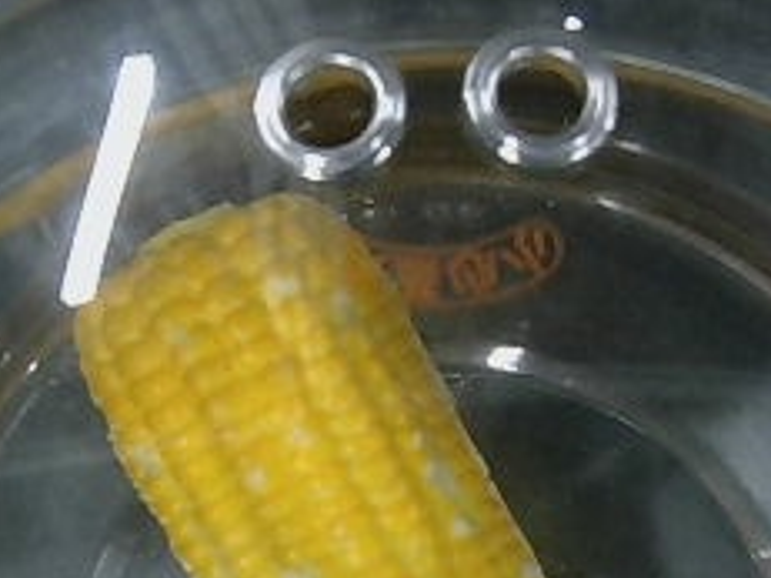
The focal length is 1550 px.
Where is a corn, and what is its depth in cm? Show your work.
Location: (305, 466)
Edges: (176, 546), (452, 404)
Apparent span = √((452 − 176)² + (546 − 404)²) = 310 px
Real span ≈ 4.7 cm
Depth = focal length × real span ÷ apparent span = 1550 × 4.7 ÷ 310 = 23.5 cm
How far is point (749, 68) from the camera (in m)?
0.205
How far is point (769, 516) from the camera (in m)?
0.270
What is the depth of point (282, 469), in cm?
22.4
